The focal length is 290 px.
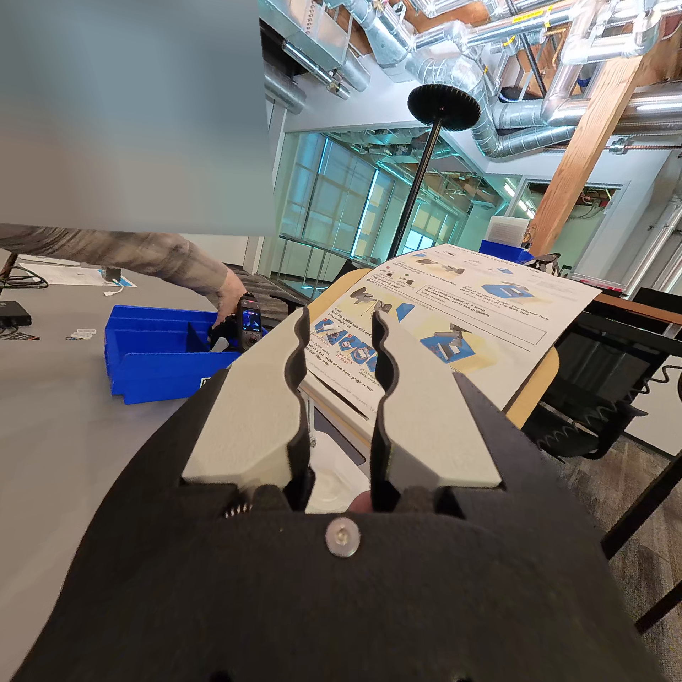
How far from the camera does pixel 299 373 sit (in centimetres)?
10.8

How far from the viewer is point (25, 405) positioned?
415 mm

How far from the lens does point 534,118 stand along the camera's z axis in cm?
271.4

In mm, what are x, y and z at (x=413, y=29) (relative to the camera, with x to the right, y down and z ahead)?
(656, -2816, 2585)

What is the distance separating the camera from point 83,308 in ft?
2.77

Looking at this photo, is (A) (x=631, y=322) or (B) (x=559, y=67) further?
(B) (x=559, y=67)

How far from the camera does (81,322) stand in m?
0.77

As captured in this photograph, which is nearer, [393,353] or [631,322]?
[393,353]

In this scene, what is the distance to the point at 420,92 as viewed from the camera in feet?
4.93

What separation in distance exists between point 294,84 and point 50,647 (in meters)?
5.55

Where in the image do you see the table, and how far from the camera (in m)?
(66, 424), 0.407 m

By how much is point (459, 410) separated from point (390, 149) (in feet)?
19.54

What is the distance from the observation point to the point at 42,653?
0.134ft

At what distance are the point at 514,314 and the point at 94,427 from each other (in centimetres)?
60.6

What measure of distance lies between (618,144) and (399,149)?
3059mm

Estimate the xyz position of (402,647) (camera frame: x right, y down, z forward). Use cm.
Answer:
(0.8, 4.1, 3.9)

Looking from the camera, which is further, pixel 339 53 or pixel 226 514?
pixel 339 53

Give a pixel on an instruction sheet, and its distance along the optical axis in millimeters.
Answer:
(461,310), 393 millimeters

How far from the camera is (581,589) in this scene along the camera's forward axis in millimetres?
47
